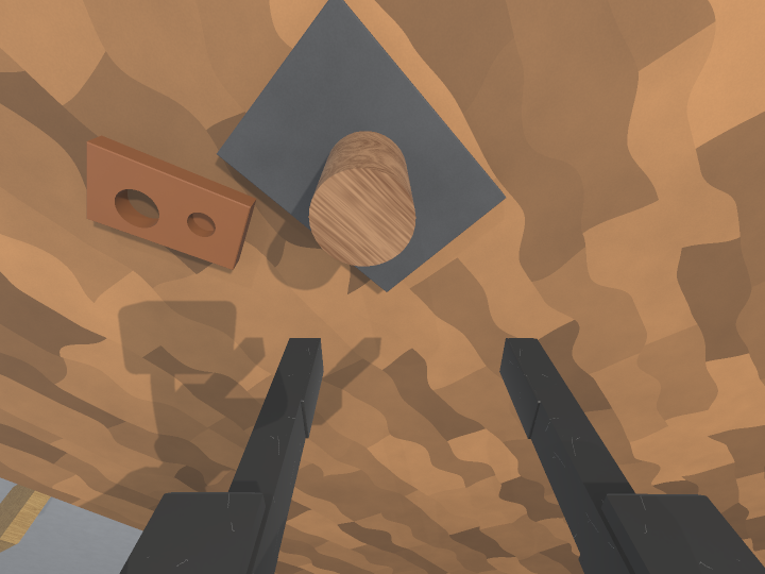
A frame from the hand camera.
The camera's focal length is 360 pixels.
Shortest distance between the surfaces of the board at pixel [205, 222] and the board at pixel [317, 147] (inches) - 0.4 inches
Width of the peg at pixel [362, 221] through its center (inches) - 1.5 inches
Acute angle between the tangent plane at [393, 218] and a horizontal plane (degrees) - 0°
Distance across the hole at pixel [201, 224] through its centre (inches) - 0.5 inches
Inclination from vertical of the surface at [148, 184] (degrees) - 90°
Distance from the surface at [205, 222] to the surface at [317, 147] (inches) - 3.0 inches
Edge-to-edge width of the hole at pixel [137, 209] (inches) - 0.8 inches
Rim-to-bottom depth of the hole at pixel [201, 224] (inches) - 0.3 inches
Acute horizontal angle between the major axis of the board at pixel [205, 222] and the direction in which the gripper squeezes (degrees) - 25°
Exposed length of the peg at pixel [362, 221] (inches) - 2.0 inches
